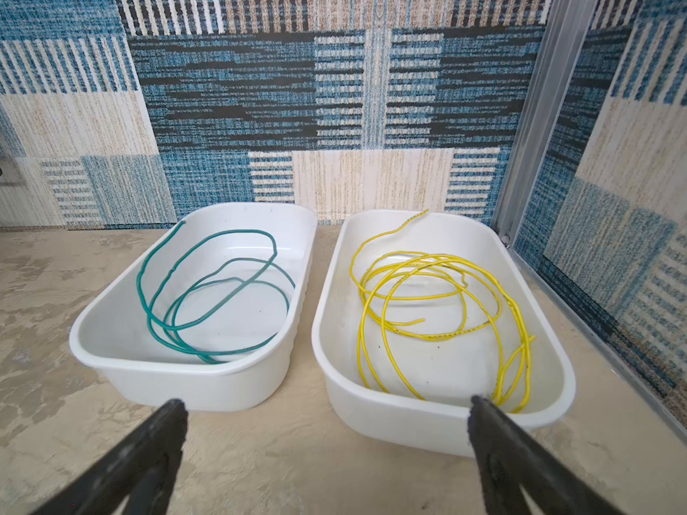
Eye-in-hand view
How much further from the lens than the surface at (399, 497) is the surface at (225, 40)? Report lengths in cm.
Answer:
19.4 cm
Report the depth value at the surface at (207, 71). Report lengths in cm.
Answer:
39.4 cm
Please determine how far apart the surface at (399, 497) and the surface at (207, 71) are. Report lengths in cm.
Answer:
49.3 cm
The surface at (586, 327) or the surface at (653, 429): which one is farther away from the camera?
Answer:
the surface at (586, 327)
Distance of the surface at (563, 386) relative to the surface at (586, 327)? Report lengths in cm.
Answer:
21.5 cm
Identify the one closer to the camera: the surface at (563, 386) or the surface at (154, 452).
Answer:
the surface at (154, 452)
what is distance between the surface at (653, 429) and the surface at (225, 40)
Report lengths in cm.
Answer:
57.0 cm
